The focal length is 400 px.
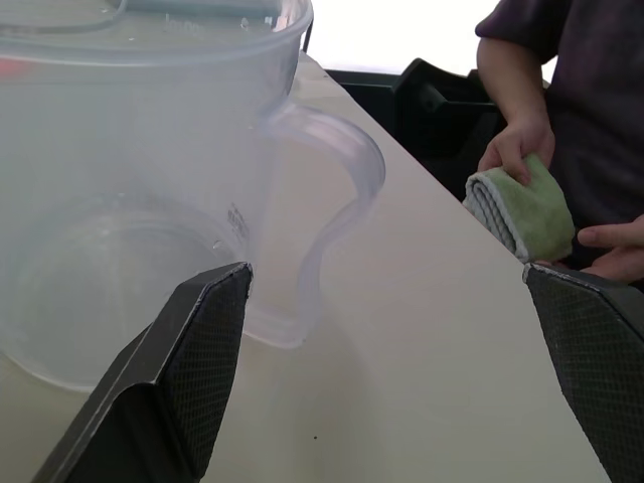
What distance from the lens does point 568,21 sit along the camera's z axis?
507mm

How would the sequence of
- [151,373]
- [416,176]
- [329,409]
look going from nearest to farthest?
[151,373] → [329,409] → [416,176]

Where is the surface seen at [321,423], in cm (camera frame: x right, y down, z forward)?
(0.1, 6.2, 13.2)

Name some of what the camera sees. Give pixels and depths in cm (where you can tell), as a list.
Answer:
- green cloth [518, 205]: 45.6 cm
- clear handled jug [152, 191]

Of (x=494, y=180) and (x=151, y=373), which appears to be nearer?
(x=151, y=373)

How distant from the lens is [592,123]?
0.488 meters

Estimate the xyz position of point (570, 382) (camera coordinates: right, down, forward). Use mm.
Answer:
(50, 29, 80)

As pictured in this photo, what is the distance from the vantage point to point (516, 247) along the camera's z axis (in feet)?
1.482

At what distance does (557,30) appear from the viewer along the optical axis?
53.0 centimetres

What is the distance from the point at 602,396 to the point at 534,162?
0.496 metres

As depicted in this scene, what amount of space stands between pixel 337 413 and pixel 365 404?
0.012 m

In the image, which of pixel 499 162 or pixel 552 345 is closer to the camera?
pixel 552 345

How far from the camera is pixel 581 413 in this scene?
7.6 cm

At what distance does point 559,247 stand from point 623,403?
47.5 cm

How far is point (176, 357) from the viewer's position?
59 millimetres

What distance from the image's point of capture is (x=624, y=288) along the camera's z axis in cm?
7.2

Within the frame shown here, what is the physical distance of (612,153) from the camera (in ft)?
1.568

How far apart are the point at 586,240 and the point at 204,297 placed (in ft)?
1.505
